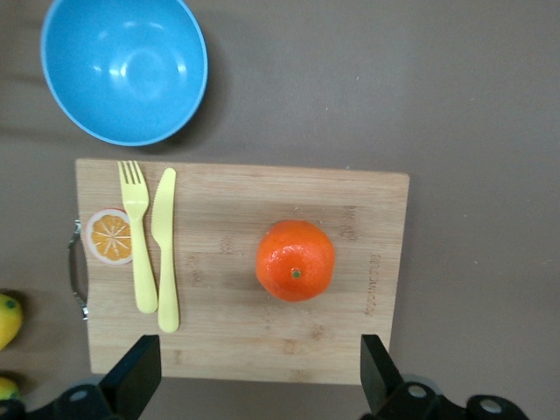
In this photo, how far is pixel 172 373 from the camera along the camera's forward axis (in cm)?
37.8

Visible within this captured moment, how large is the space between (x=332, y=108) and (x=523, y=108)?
0.630ft

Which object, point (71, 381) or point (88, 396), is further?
point (71, 381)

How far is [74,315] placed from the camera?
377 millimetres

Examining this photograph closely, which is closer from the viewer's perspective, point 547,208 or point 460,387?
point 547,208

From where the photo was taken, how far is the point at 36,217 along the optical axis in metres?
0.355

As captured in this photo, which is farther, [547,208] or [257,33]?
[547,208]

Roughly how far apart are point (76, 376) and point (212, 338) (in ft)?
0.569

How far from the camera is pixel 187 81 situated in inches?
12.27

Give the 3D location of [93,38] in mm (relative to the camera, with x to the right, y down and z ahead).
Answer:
(-167, -154, 296)

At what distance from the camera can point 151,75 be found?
1.048 ft

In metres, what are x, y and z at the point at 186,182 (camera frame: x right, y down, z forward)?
(-0.095, -0.031, 0.334)

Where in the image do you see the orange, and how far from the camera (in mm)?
(297, 260), 294 mm

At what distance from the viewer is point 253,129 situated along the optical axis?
339 millimetres

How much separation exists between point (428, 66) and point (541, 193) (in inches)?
7.10

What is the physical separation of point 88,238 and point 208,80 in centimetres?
20.0

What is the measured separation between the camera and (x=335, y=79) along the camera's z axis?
1.085 ft

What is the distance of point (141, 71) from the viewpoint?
31.8 cm
